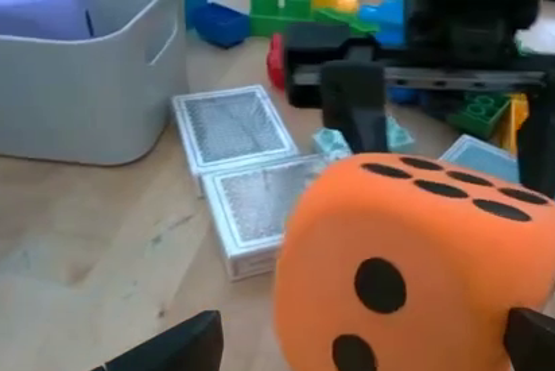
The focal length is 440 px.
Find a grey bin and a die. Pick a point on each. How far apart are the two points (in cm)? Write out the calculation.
Grey bin: pixel (37, 99), depth ≈ 24.6 cm
Die: pixel (426, 247), depth ≈ 10.5 cm
Gap in the image plane ≈ 20.5 cm
Depth gap = 24.6 − 10.5 = 14.1 cm
Straight-line distance = √(gap in the image plane² + depth gap²) = √(20.5² + 14.1²) = 24.9 cm
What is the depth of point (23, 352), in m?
0.191
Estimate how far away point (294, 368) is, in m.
0.148
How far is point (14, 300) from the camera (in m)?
0.208
